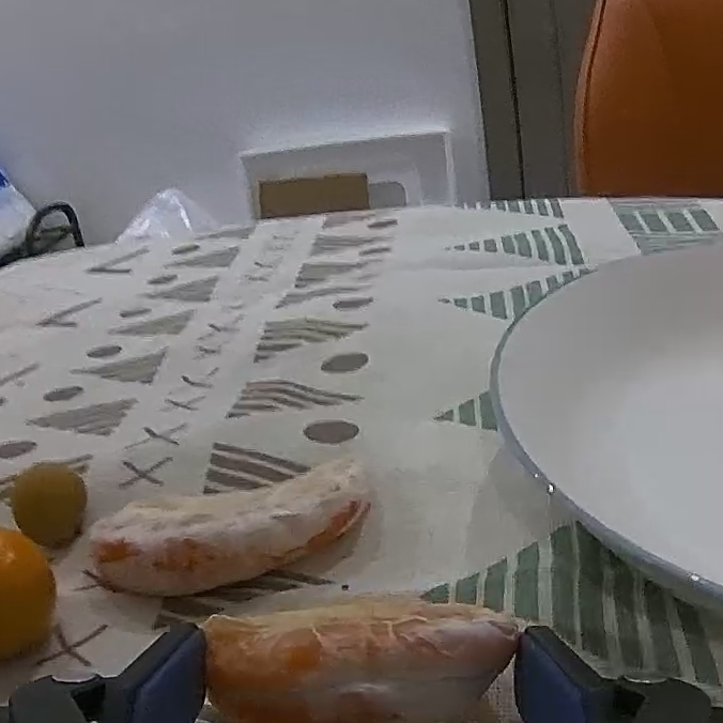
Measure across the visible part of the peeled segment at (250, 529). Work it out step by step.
Real span ≈ 8.3 cm
Opposite edges: (94, 562), (369, 505)
Apparent span = √((369 - 94)² + (562 - 505)²) = 281 px
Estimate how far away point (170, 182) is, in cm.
176.6
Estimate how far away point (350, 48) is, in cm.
153.9
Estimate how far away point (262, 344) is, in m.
0.34
